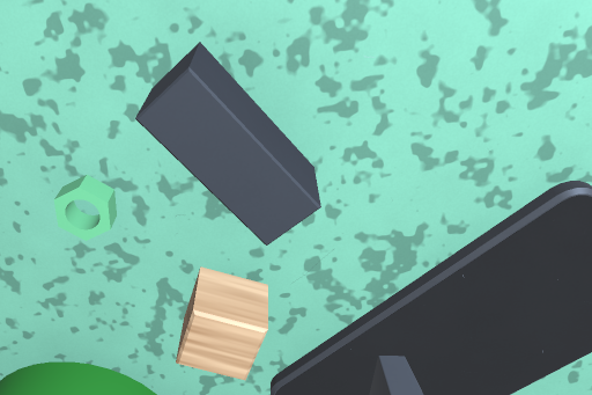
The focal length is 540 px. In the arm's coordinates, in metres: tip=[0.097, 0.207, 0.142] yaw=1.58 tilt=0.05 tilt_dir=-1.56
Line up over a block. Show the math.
Block: pixel (230, 145)
Going straight down, the gripper lands at: (213, 175)
Error right in the image ≈ 0.007 m
Error up in the image ≈ 0.025 m
Image right, in the arm's axes = (cos(yaw), sin(yaw)) = (cos(1.58), sin(1.58)) = (-0.009, 1.000)
Image up, in the arm's axes = (-sin(yaw), cos(yaw)) = (-1.000, -0.009)
Move = error right * image right + error up * image up = 0.007 * (-0.009, 1.000) + 0.025 * (-1.000, -0.009) = (-0.025, 0.007) m
New position = tip + move = (0.097, 0.207) + (-0.025, 0.007) = (0.072, 0.214) m
Length of the move = sqrt((-0.025)^2 + 0.007^2) = 0.026 m
Lined up already (within 0.02 m)? 0.026 >= 0.02, so no
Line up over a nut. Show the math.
Nut: pixel (81, 219)
Going straight down, the gripper lands at: (213, 175)
Error right in the image ≈ -0.049 m
Error up in the image ≈ -0.018 m
Image right, in the arm's axes = (cos(yaw), sin(yaw)) = (cos(1.58), sin(1.58)) = (-0.009, 1.000)
Image up, in the arm's axes = (-sin(yaw), cos(yaw)) = (-1.000, -0.009)
Move = error right * image right + error up * image up = -0.049 * (-0.009, 1.000) + (-0.018) * (-1.000, -0.009) = (0.018, -0.049) m
New position = tip + move = (0.097, 0.207) + (0.018, -0.049) = (0.115, 0.158) m
Length of the move = sqrt(0.018^2 + (-0.049)^2) = 0.052 m
Lined up already (within 0.02 m)? 0.052 >= 0.02, so no
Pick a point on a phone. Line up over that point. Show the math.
Phone: pixel (463, 324)
Going straight down, the gripper lands at: (213, 175)
Error right in the image ≈ 0.097 m
Error up in the image ≈ -0.056 m
Image right, in the arm's axes = (cos(yaw), sin(yaw)) = (cos(1.58), sin(1.58)) = (-0.009, 1.000)
Image up, in the arm's axes = (-sin(yaw), cos(yaw)) = (-1.000, -0.009)
Move = error right * image right + error up * image up = 0.097 * (-0.009, 1.000) + (-0.056) * (-1.000, -0.009) = (0.055, 0.098) m
New position = tip + move = (0.097, 0.207) + (0.055, 0.098) = (0.152, 0.305) m
Length of the move = sqrt(0.055^2 + 0.098^2) = 0.112 m
Lined up already (within 0.02 m)? 0.112 >= 0.02, so no
